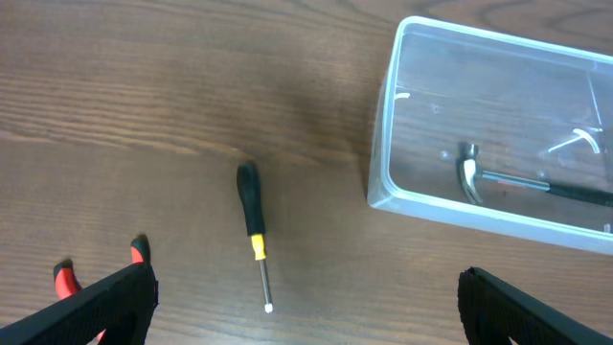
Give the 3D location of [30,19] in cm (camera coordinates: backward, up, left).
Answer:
(-38.5, 19.1, 34.7)

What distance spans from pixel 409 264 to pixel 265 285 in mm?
149

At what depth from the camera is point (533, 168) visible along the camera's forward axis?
1.201ft

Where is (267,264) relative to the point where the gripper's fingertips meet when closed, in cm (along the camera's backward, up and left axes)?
(-21.8, -5.9, 4.0)

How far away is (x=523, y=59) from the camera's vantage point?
1.051ft

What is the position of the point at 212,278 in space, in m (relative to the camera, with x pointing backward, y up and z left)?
(-0.305, -0.104, 0.095)

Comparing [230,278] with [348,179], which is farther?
[348,179]

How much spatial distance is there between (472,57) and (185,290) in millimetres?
379

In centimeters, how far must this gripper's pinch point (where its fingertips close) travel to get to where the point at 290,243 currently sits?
23.0

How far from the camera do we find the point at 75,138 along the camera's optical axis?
1.116 ft

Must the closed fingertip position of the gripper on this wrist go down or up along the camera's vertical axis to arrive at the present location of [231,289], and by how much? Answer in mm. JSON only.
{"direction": "down", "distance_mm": 80}

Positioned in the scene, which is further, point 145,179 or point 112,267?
point 145,179

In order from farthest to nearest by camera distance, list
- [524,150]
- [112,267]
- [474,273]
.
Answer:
[524,150] → [112,267] → [474,273]

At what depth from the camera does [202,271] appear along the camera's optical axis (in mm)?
306

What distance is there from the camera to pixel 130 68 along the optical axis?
0.373 meters

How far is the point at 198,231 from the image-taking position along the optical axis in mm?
319

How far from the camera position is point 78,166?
33.1 cm

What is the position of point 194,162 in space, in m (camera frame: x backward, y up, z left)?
(-0.342, 0.012, 0.125)

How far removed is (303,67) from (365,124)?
0.352ft

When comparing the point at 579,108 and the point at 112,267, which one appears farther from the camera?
the point at 579,108

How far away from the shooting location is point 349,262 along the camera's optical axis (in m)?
0.319

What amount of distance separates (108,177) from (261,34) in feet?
0.823

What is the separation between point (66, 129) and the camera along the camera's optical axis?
0.343 meters

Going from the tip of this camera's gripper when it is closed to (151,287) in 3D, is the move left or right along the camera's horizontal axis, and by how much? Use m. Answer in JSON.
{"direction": "left", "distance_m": 0.046}

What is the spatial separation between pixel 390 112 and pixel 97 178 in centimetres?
30.6

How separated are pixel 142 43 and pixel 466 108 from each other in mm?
413

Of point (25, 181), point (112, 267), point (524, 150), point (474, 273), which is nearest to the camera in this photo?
point (474, 273)
